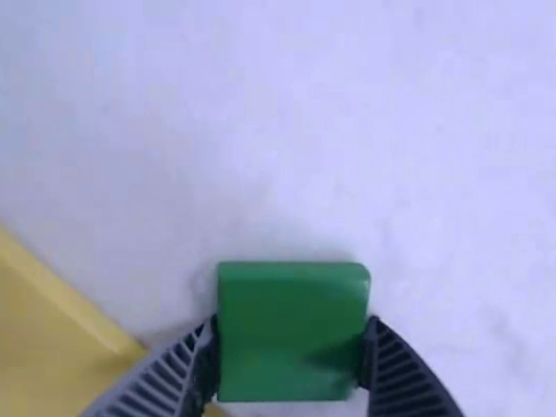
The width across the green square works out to 0.034 meters.
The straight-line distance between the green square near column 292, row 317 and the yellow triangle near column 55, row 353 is 0.061 meters.
